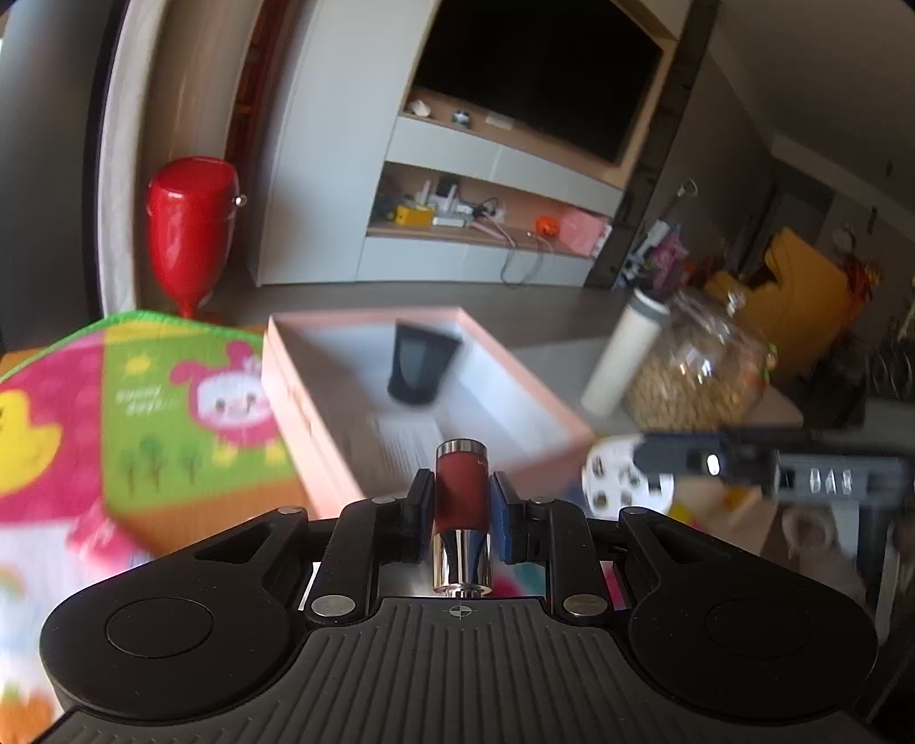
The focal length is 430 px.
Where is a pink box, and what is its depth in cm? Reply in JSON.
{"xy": [325, 363], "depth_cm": 36.7}
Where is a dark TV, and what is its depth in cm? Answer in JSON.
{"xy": [570, 68], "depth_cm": 179.7}
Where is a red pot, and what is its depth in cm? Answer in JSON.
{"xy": [192, 200], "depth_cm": 81.7}
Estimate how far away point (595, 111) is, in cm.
207.9
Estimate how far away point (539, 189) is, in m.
2.13
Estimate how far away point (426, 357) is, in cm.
37.6
